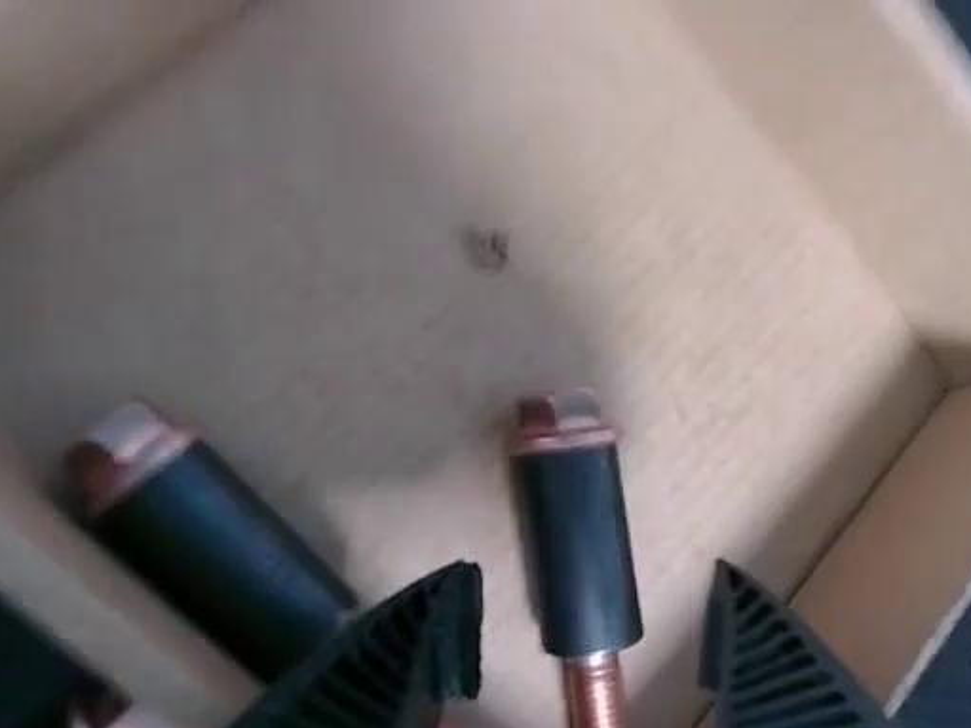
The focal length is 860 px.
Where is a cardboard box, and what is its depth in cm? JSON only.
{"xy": [846, 318], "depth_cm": 20.3}
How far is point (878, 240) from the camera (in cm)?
19.8
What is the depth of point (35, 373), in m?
0.14
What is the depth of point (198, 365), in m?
0.15
